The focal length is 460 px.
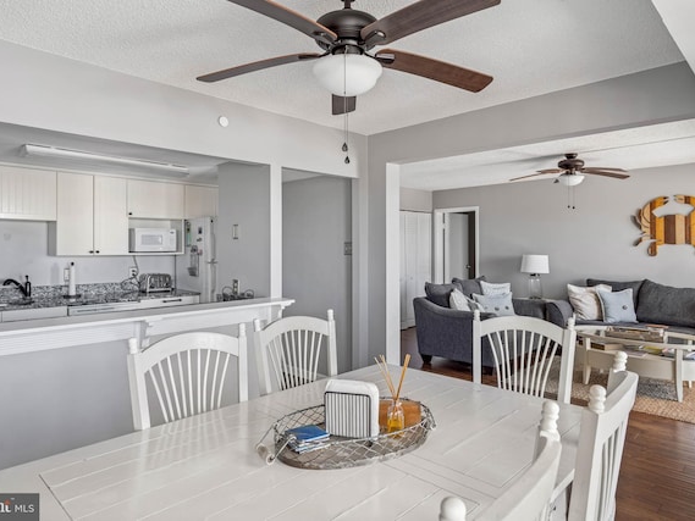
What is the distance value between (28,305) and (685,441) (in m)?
5.45

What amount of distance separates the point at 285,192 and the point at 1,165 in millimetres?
2690

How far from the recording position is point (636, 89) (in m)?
2.83

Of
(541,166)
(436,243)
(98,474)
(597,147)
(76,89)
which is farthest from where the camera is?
(436,243)

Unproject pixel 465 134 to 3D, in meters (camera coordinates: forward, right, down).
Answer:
(3.64, 0.94, -1.00)

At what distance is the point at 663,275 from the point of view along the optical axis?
234 inches

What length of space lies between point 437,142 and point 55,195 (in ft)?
12.3

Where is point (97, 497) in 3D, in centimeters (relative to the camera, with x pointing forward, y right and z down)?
(111, -61, 58)

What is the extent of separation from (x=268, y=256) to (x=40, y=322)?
1632 mm

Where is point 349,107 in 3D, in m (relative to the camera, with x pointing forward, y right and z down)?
(2.58, 0.01, -0.86)

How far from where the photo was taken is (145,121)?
9.50 feet

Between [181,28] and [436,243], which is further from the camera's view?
[436,243]

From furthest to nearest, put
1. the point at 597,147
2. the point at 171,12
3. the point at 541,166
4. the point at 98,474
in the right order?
the point at 541,166 > the point at 597,147 > the point at 171,12 > the point at 98,474

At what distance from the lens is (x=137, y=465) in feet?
4.20

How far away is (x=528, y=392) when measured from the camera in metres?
2.19

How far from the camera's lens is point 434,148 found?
3.86 m

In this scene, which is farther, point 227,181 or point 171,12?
point 227,181

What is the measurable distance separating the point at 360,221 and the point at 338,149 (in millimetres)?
699

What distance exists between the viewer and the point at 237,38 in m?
2.33

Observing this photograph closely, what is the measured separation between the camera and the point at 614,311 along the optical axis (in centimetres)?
565

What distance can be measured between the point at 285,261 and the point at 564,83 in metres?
3.27

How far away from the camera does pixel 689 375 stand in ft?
13.1
